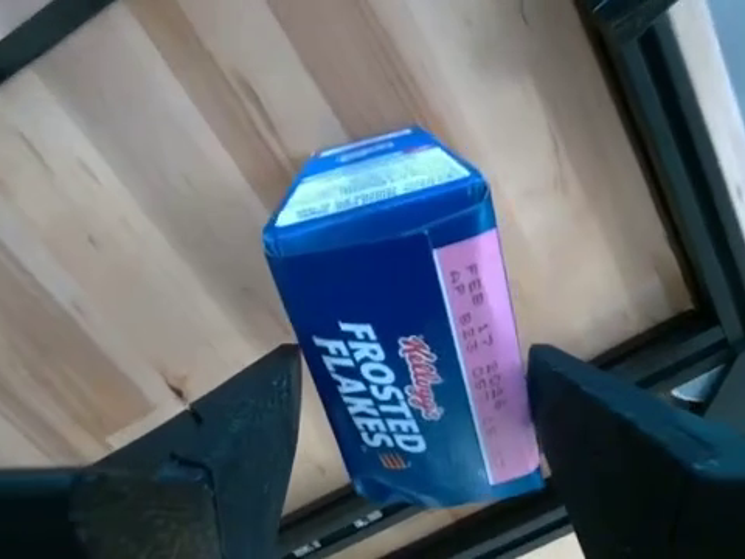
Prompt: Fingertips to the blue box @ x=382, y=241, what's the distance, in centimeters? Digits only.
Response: 3

